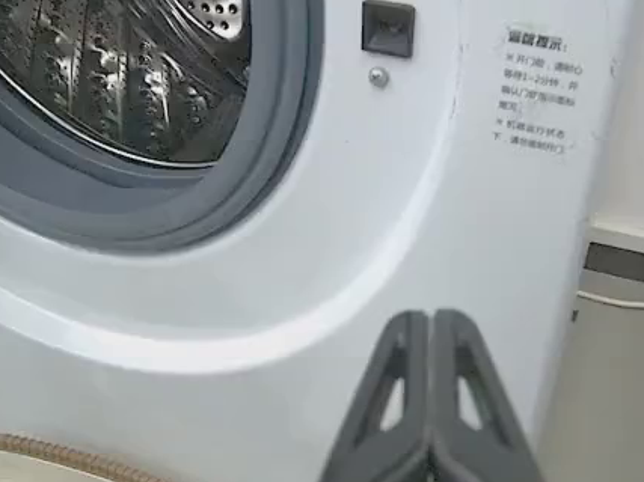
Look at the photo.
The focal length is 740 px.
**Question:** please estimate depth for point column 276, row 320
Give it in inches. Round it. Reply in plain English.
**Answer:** The depth of point column 276, row 320 is 17 in.

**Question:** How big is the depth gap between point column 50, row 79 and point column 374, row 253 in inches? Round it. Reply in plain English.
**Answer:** The distance from the camera to point column 50, row 79 exceeds that to point column 374, row 253 by 7 in.

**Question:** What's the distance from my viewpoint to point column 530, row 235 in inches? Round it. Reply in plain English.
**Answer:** The distance between the lens and point column 530, row 235 is 12 in.

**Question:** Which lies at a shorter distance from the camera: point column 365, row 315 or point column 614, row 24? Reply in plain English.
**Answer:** Out of point column 365, row 315 and point column 614, row 24, closest to the camera is point column 614, row 24.

